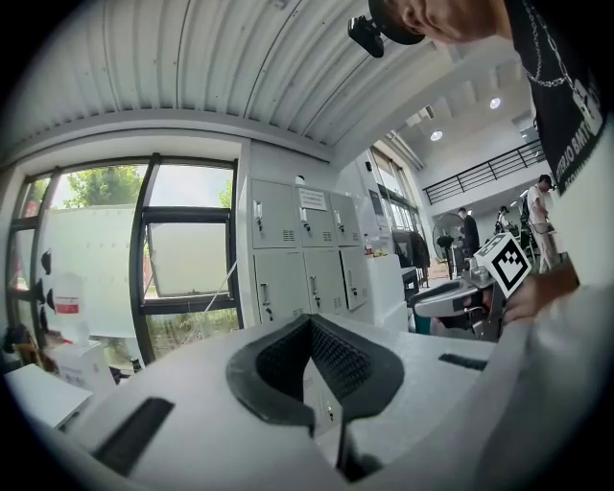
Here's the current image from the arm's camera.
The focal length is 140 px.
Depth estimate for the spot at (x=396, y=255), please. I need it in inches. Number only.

54.0

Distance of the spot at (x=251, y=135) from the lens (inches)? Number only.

50.7

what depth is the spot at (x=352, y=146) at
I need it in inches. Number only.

62.7

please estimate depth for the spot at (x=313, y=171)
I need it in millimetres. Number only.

1734

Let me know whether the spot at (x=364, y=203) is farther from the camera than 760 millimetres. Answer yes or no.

Yes

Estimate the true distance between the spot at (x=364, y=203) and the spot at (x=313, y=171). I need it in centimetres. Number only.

76.6

